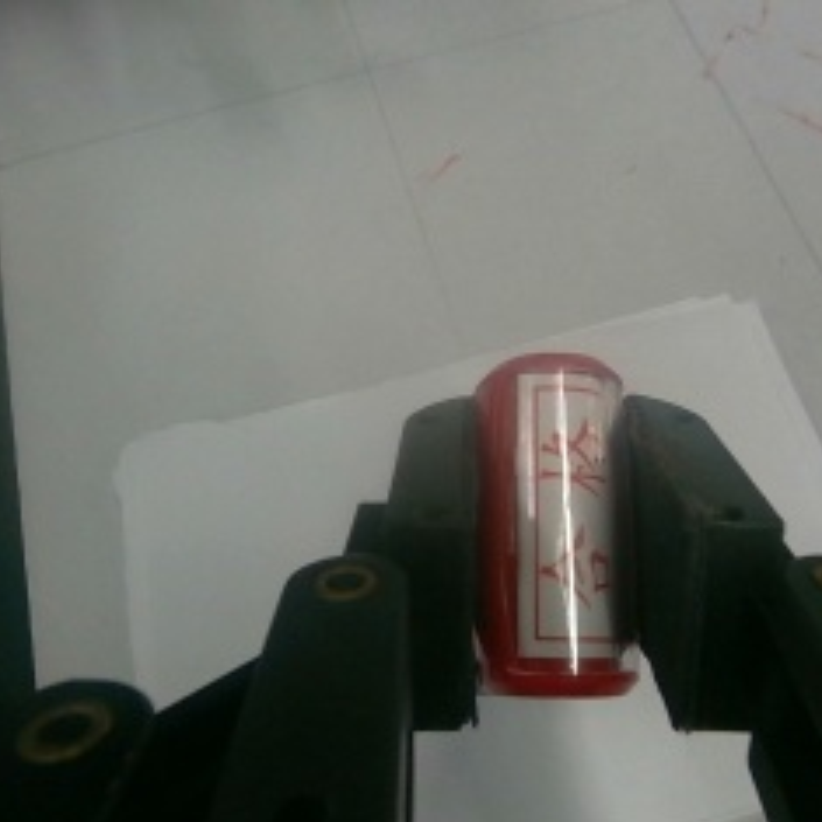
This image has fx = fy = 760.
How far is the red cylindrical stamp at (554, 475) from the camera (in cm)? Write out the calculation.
Physical size ≈ 4.0 cm
Opposite edges: (553, 354), (558, 693)
Size in the image = √((558 − 553)² + (693 − 354)²) = 339 px
Depth = focal length × physical size / size in the image = 760 × 4.0 / 339 = 9.0 cm
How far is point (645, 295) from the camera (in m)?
0.19
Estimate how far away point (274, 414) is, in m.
0.18
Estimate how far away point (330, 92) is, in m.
0.21
